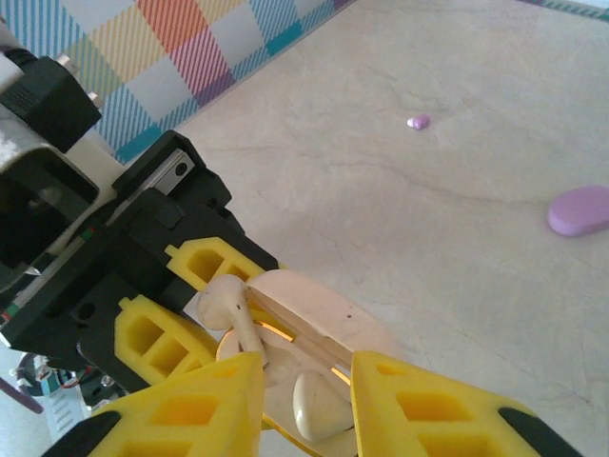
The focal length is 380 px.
Give me the range from the camera to the cream-white earbud seen at [322, 413]. Answer in a sentence. I'd say 97 millimetres.
How wide is the cream-white earbud seen at [322, 413], for grasping purposes? Tell me briefly. About 13 millimetres across.
